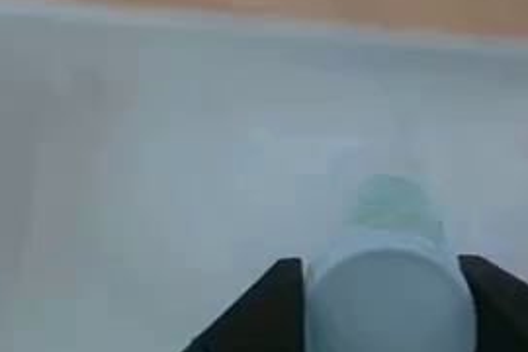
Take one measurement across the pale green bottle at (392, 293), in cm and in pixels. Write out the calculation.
Real size: about 2.4 cm
Opposite edges: (306, 293), (470, 293)
Size in pixels = 470 - 306 = 164 px
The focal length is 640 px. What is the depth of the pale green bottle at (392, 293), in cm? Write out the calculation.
Depth = focal length * real size / size in pixels = 640 * 2.4 / 164 = 9.4 cm
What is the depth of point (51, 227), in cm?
20.7
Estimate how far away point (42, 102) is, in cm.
20.3
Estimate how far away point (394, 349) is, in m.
0.09
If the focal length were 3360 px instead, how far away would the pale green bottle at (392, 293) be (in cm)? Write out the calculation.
Depth = focal length * real size / size in pixels = 3360 * 2.4 / 164 = 49.2 cm
